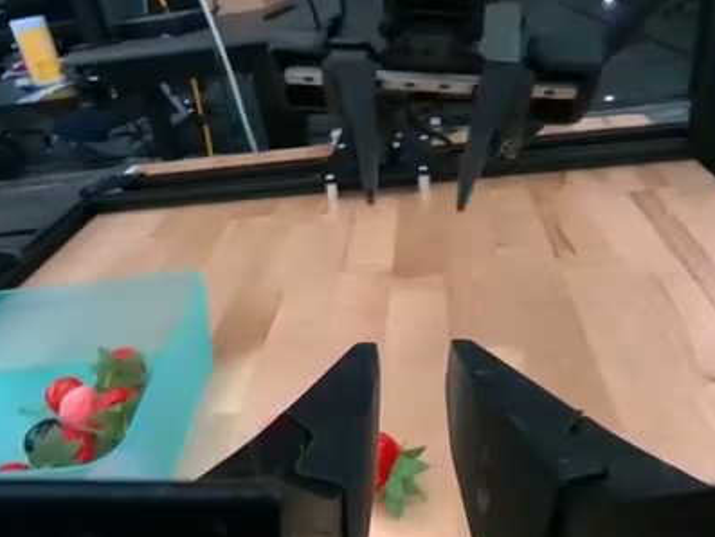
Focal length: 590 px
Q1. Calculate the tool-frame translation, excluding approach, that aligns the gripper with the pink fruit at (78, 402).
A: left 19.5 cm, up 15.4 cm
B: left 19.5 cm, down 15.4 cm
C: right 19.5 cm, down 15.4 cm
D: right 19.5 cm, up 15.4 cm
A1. B

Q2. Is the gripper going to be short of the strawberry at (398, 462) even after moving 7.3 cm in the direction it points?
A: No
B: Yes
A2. B

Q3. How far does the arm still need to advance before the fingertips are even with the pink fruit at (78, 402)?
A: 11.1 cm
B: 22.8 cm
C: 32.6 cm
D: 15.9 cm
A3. B

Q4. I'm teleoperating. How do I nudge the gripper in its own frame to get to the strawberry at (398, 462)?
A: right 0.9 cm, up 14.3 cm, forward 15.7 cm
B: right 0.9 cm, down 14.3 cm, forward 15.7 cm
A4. B

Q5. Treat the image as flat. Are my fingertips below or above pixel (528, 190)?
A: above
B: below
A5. B

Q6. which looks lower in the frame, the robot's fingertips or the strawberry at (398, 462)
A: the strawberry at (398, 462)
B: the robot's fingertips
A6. A

